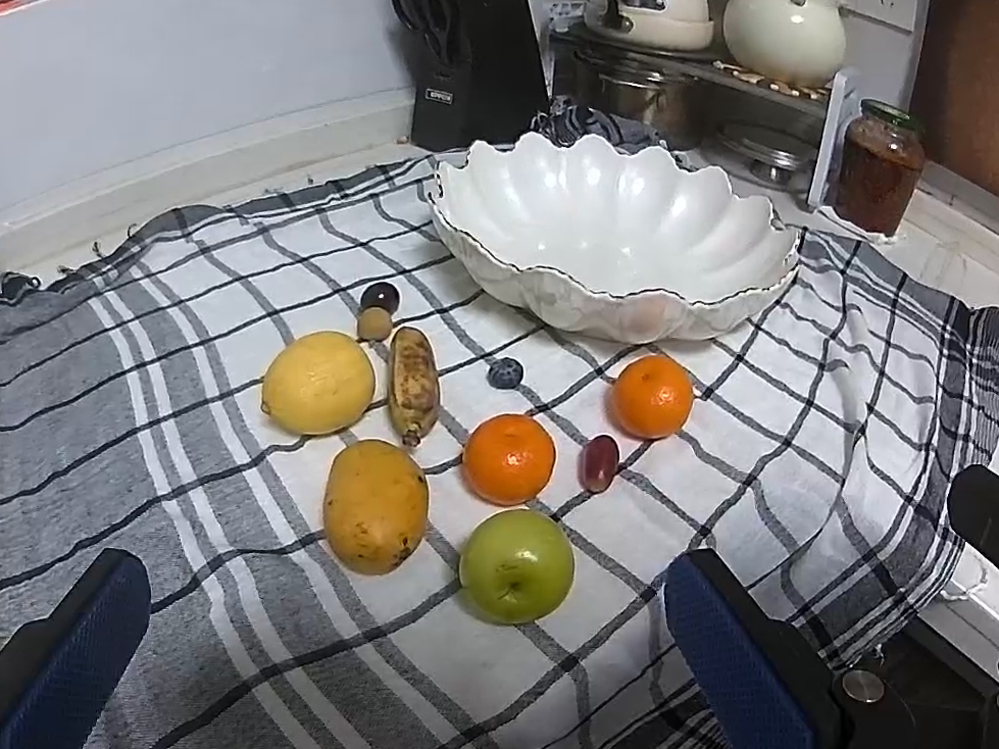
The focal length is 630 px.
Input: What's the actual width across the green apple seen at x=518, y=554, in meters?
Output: The green apple seen at x=518, y=554: about 0.046 meters.
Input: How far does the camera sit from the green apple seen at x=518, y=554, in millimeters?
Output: I'd say 240 millimeters.
